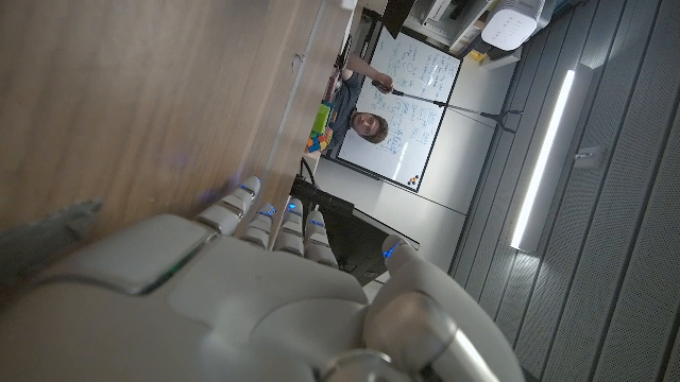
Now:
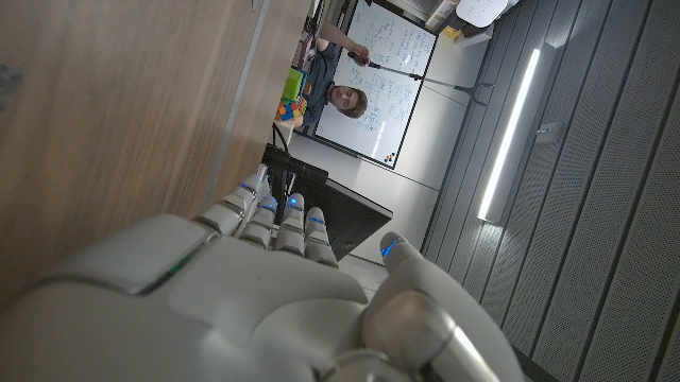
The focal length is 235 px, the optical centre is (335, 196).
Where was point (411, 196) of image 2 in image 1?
[436, 221]
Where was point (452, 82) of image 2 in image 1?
[477, 106]
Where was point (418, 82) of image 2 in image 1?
[441, 107]
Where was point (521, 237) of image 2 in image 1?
[562, 269]
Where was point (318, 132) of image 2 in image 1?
[340, 155]
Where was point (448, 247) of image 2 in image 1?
[477, 278]
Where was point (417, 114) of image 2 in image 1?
[441, 136]
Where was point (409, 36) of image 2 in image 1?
[433, 61]
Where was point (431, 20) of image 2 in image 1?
[455, 45]
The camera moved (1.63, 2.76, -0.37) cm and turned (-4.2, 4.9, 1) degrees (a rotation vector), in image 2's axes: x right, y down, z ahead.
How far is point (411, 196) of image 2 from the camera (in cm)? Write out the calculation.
Match in image 1: (436, 221)
Lens distortion: small
With the camera's turn undone = (436, 221) rotated by (4.2, -4.9, -1) degrees = (413, 202)
Disparity in y = 202 - 196 = 6 px, too small to triangulate
Estimated depth ~ 238.4 cm
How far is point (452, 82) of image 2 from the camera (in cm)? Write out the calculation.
Match in image 1: (477, 106)
Lens distortion: small, but non-square pixels can throw off triangulation
Estimated depth ~ 233.4 cm
